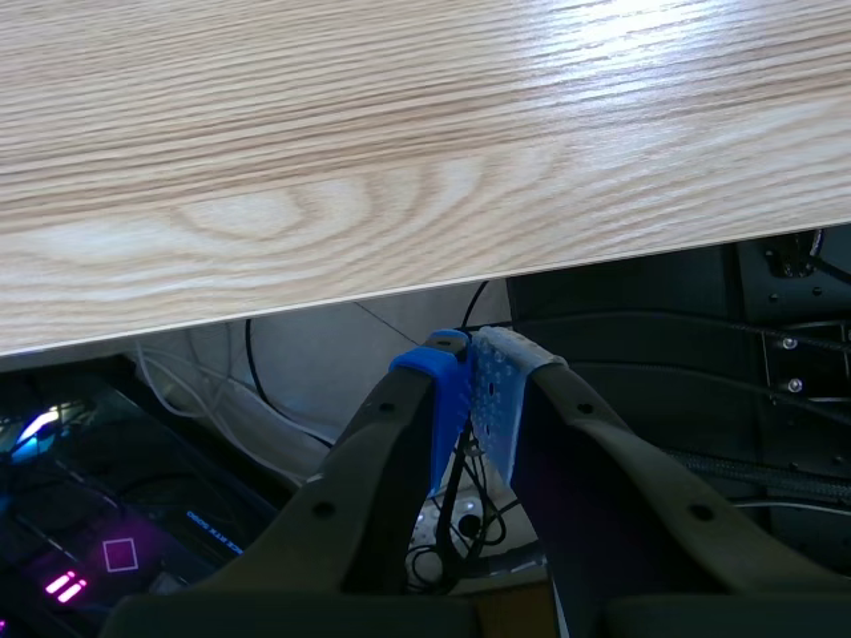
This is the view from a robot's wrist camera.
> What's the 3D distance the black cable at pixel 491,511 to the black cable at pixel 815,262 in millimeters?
639 mm.
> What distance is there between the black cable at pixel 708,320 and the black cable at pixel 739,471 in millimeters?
104 mm.
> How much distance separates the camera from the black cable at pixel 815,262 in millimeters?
349 mm.
